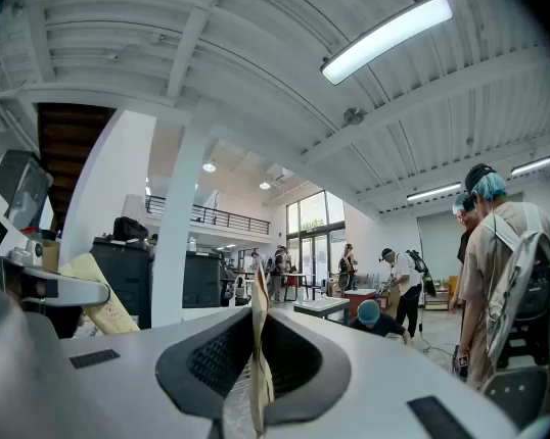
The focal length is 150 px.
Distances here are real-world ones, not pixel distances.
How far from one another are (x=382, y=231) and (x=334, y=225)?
1.88 metres

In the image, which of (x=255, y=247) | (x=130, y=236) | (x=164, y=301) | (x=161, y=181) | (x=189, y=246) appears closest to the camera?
(x=164, y=301)

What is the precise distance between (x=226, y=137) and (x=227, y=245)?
5.99m

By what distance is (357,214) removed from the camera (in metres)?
5.01

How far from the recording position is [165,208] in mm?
958

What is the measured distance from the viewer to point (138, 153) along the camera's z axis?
1.91 metres

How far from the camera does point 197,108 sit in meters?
1.31

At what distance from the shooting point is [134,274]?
0.93 metres

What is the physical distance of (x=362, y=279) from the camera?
414.4 cm

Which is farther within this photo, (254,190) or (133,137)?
(254,190)

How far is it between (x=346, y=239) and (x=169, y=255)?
5453 millimetres

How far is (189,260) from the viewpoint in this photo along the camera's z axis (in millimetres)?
1315

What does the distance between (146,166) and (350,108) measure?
12.222 feet

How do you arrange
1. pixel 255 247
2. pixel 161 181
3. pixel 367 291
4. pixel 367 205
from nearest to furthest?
pixel 367 291, pixel 367 205, pixel 161 181, pixel 255 247

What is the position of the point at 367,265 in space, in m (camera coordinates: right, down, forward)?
(2.884, 1.385, 4.322)

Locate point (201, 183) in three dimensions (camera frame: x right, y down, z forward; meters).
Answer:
(-3.087, -1.594, 6.104)

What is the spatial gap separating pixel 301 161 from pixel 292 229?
5232 millimetres

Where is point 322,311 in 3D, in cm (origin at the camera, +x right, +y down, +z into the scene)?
(52.0, 96.5, 144.8)

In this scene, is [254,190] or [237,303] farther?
[254,190]

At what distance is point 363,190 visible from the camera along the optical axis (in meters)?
3.28

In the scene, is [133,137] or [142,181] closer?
[133,137]

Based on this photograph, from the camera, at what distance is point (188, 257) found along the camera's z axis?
1.31 m

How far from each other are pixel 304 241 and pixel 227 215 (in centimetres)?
370.0
